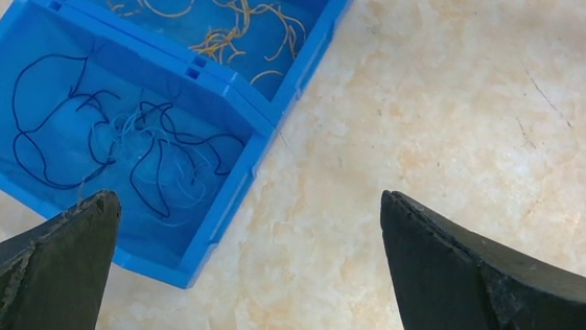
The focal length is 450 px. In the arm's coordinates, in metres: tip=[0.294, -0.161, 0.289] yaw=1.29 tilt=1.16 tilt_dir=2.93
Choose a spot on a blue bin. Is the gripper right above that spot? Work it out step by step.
Blue bin: pixel (75, 115)
Spot straight below the gripper: (296, 250)
Gap right in the image: about -0.220 m
Gap up in the image: about 0.134 m
Image right, in the arm's axes = (cos(yaw), sin(yaw)) = (cos(1.29), sin(1.29)) = (0.277, 0.961)
Image up, in the arm's axes = (-sin(yaw), cos(yaw)) = (-0.961, 0.277)
Move = gap right * image right + gap up * image up = -0.220 * (0.277, 0.961) + 0.134 * (-0.961, 0.277) = (-0.190, -0.174) m
Target = tip + move = (0.294, -0.161) + (-0.190, -0.174) = (0.104, -0.335) m
Distance to move = sqrt((-0.190)^2 + (-0.174)^2) = 0.258 m
Lined up (within 0.02 m)? 0.258 >= 0.02, so no
